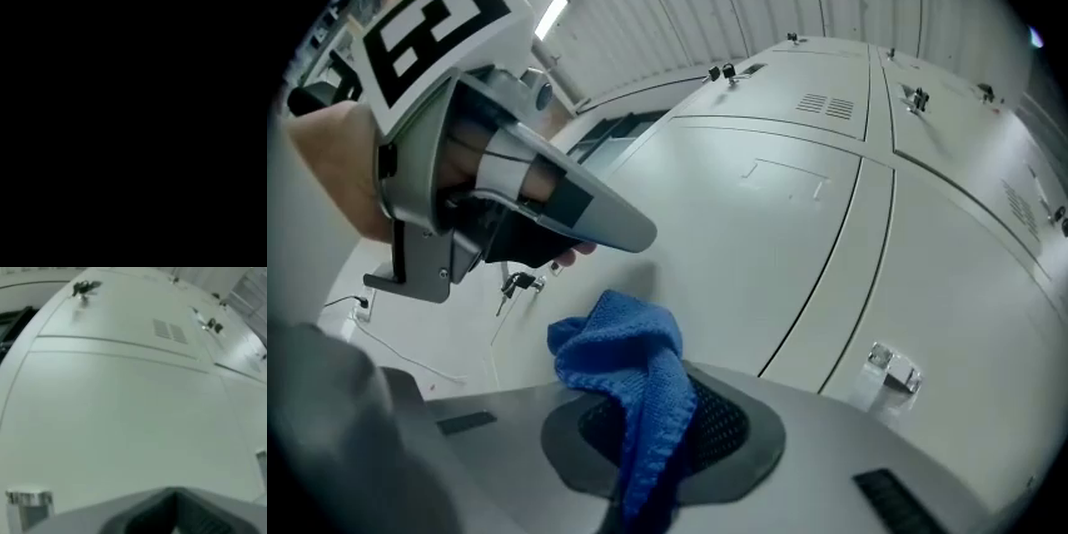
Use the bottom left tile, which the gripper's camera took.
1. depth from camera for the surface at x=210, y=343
Approximately 27.0cm.
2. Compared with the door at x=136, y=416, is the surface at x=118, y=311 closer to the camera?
no
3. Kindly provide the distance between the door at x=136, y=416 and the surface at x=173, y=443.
Close to 4.6cm.
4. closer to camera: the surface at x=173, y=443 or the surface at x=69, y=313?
The surface at x=173, y=443 is nearer.
